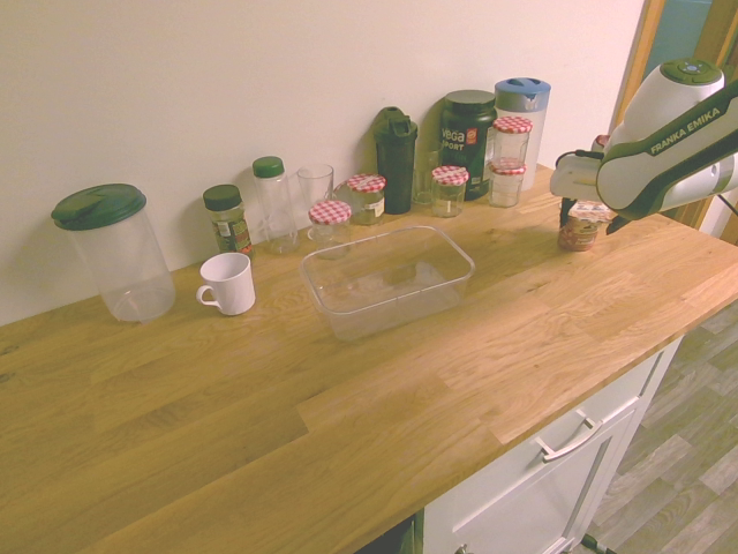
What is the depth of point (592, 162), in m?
0.72
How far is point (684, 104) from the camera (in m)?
0.56
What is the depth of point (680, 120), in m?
0.47
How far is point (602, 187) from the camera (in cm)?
58.6
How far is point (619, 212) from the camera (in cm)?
58.3
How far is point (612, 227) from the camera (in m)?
0.84
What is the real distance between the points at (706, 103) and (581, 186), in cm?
30.7
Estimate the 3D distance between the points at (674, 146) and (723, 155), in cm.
4.6
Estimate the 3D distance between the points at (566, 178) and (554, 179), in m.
0.02
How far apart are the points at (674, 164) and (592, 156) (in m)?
0.23
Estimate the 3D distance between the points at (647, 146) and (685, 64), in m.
0.15
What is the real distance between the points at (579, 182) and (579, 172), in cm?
2.6
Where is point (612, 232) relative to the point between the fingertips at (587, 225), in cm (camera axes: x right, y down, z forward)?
4.0, 1.5, -1.6
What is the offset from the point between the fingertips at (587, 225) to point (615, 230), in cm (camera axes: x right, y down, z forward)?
4.0, 1.1, -2.3
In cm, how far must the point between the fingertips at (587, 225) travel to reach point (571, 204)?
8.7
